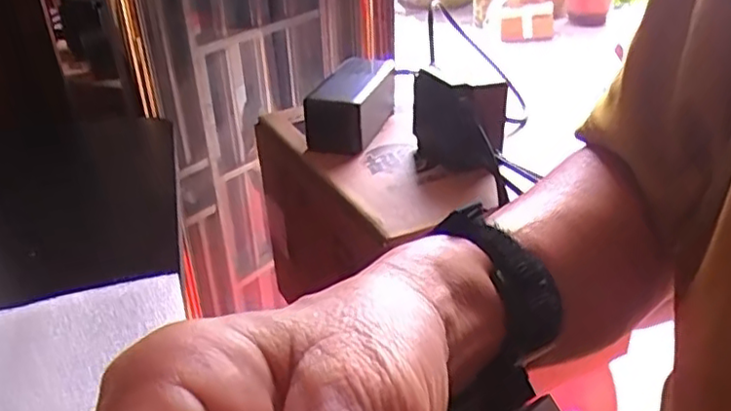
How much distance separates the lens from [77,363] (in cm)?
28.2

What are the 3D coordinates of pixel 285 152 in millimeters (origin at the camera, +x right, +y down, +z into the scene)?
(-83, -55, 678)

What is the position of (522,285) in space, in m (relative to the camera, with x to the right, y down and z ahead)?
(0.056, 0.028, 0.232)

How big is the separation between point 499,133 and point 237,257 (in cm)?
48.6

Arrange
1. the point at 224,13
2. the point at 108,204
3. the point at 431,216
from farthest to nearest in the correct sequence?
the point at 224,13 > the point at 108,204 > the point at 431,216

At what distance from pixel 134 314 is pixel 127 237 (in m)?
0.406

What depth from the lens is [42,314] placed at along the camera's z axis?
313mm

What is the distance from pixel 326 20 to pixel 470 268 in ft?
2.298

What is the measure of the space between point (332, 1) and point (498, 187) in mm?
469

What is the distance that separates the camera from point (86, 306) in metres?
0.316

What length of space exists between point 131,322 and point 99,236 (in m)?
0.397

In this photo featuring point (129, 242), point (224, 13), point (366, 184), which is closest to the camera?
point (366, 184)

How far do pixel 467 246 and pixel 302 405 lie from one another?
111 mm

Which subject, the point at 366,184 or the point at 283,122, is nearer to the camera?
the point at 366,184

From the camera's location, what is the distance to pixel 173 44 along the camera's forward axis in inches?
28.75

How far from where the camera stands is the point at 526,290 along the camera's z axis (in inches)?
9.15

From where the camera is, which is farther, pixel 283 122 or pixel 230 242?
pixel 230 242

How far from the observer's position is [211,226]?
823mm

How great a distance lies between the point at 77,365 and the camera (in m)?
0.281

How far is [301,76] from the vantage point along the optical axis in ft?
3.000

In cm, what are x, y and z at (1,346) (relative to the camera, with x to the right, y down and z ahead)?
(-16.3, 6.3, 29.5)

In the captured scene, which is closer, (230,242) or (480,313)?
(480,313)

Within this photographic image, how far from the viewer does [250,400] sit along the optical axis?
0.412ft
